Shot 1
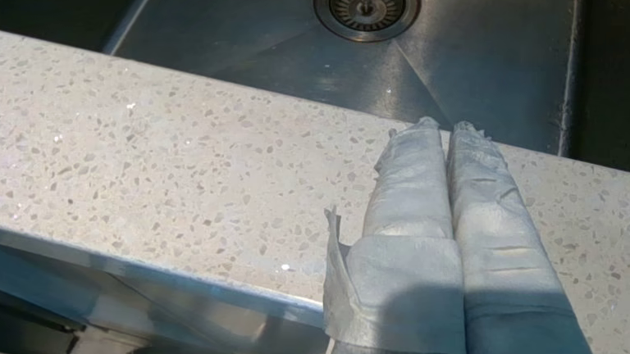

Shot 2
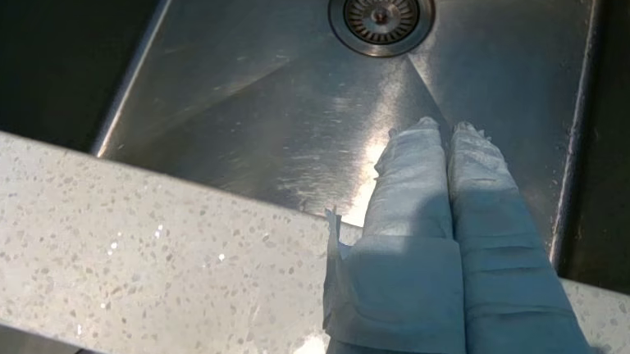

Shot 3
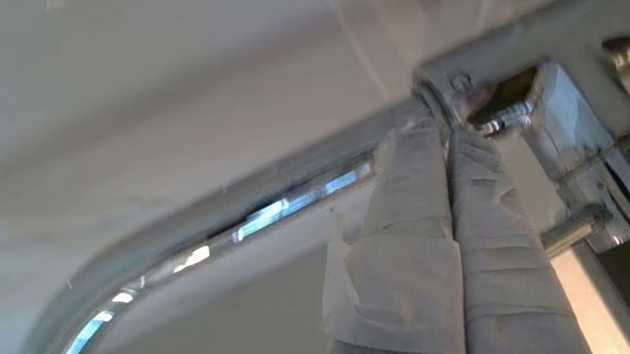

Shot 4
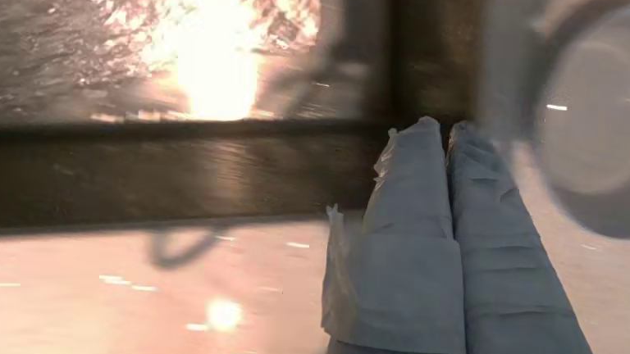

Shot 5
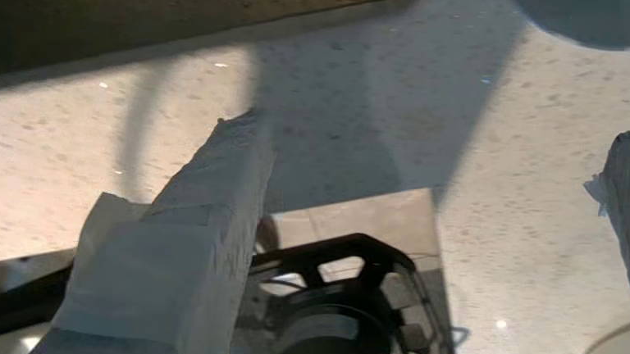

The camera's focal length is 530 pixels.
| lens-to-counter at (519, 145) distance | 10.1 inches |
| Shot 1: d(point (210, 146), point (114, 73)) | 2.7 inches |
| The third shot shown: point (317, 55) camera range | 9.8 inches |
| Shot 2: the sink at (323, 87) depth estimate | 22.3 inches |
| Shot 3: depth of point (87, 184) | 10.7 inches |
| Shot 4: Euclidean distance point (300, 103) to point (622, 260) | 11.9 inches |
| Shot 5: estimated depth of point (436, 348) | 16.0 inches |
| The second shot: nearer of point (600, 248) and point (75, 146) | point (600, 248) |
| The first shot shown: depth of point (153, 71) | 11.1 inches |
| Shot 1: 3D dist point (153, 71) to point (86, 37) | 12.0 inches |
